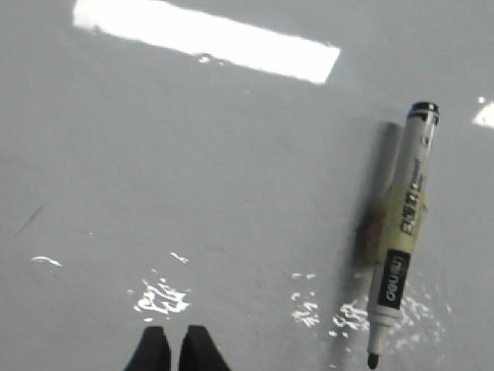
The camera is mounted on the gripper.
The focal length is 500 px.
Looking at this photo's reflection in a mirror, which side of the picture is the short thin dark scratch on, left or right?
Right
Scanning sideways across the image, starting from which edge, left or right, would the short thin dark scratch turn up later?
Right
